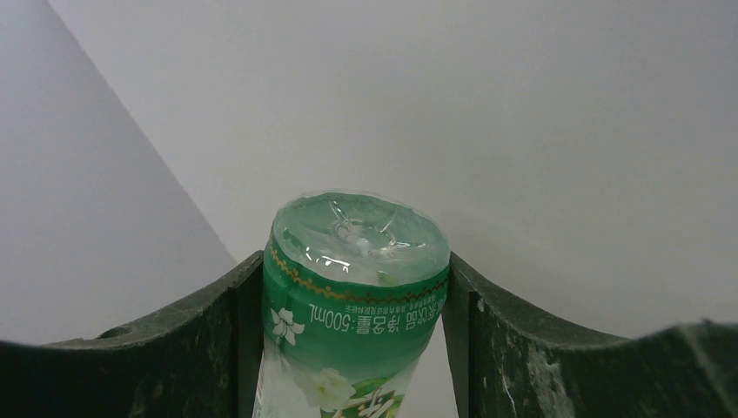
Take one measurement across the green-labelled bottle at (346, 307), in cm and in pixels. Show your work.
Physical size ≈ 5.6 cm
Opposite edges: (262, 302), (440, 314)
Size in the image = √((440 - 262)² + (314 - 302)²) = 178 px
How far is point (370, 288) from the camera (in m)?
0.10
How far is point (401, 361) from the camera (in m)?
0.12
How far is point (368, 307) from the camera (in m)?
0.10
